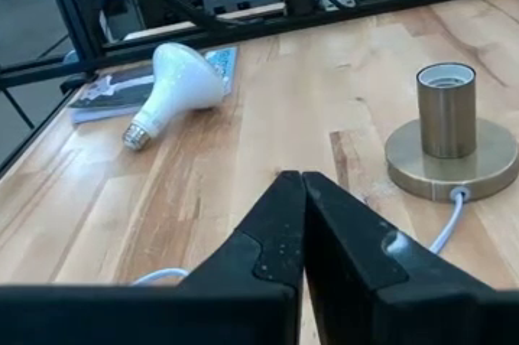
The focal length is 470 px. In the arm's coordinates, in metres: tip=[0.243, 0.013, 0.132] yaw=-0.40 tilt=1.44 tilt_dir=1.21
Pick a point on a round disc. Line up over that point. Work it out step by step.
Round disc: at (425, 175)
Going straight down, the gripper lands: below the image
Gap right in the image ≈ 0.073 m
Gap up in the image ≈ 0.179 m
Image right, in the arm's axes = (cos(yaw), sin(yaw)) = (cos(-0.40), sin(-0.40)) = (0.921, -0.389)
Image up, in the arm's axes = (-sin(yaw), cos(yaw)) = (0.389, 0.921)
Move = gap right · image right + gap up · image up = 0.073 · (0.921, -0.389) + 0.179 · (0.389, 0.921) = (0.137, 0.136) m
Goal = tip + move = (0.243, 0.013) + (0.137, 0.136) = (0.380, 0.149) m
Distance to move = √(0.137² + 0.136²) = 0.193 m
Lined up before moving (within 0.02 m)? 0.193 ≥ 0.02, so no
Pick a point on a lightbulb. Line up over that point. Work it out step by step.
Lightbulb: at (188, 88)
Going straight down, the gripper lands: below the image
Gap right in the image ≈ -0.118 m
Gap up in the image ≈ 0.355 m
Image right, in the arm's axes = (cos(yaw), sin(yaw)) = (cos(-0.40), sin(-0.40)) = (0.921, -0.389)
Image up, in the arm's axes = (-sin(yaw), cos(yaw)) = (0.389, 0.921)
Move = gap right · image right + gap up · image up = -0.118 · (0.921, -0.389) + 0.355 · (0.389, 0.921) = (0.029, 0.373) m
Goal = tip + move = (0.243, 0.013) + (0.029, 0.373) = (0.272, 0.386) m
Distance to move = √(0.029² + 0.373²) = 0.374 m
Lined up before moving (within 0.02 m)? 0.374 ≥ 0.02, so no
